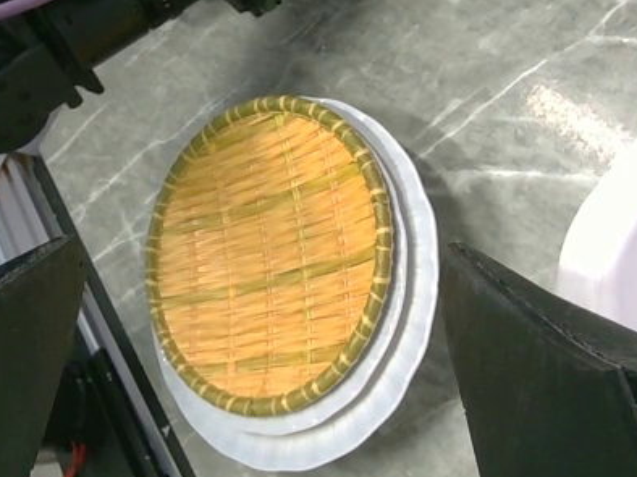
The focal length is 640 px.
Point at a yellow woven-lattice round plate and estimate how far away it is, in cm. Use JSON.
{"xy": [272, 222], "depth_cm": 37.2}
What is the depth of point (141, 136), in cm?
54.3
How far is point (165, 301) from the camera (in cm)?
40.1
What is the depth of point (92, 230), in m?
0.560
